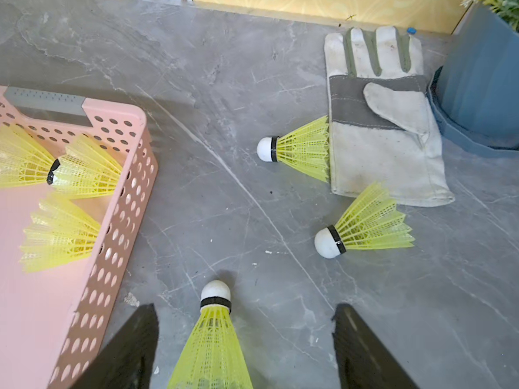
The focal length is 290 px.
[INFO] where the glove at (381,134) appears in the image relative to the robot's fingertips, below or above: above
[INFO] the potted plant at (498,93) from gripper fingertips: 35 cm
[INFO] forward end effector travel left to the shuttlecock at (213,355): 7 cm
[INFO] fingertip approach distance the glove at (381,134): 27 cm
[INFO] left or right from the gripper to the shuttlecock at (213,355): left
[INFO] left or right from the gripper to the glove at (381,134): right
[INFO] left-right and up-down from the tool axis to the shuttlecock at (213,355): 2 cm left, 14 cm down
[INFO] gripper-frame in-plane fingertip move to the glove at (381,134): 17 cm right, 5 cm down
